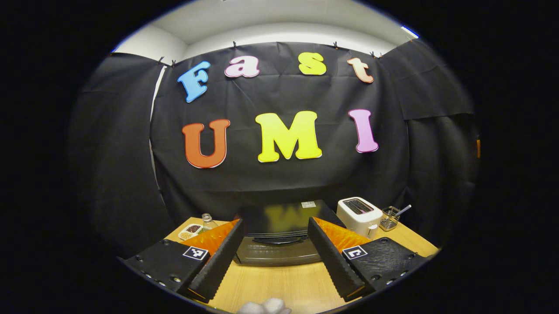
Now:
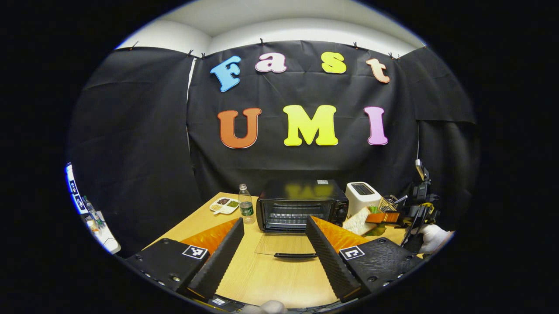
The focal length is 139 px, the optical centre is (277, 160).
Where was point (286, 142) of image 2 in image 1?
[261, 158]
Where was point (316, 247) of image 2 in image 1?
on the gripper
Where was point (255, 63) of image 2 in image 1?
[225, 68]
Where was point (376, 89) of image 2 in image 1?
[360, 90]
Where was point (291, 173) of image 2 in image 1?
[269, 194]
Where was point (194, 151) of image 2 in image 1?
[159, 172]
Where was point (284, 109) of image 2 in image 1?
[257, 118]
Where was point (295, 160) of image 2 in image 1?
[273, 178]
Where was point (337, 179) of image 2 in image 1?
[325, 197]
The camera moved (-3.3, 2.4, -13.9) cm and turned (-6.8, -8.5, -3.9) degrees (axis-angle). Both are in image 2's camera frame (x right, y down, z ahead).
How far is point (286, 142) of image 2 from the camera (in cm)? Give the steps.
Same point in image 1: (261, 158)
Lens distortion: small
Corrected for the turn = (261, 158) rotated by (6.8, 8.5, 3.9) degrees = (282, 141)
Shift in x = 282 - 286 = -4 px, too small to triangulate
Depth by eye ≈ 85.9 cm
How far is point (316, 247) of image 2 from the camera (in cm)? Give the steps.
Same point in image 1: it moves with the camera, so can't triangulate
Depth by eye ≈ 10.1 cm
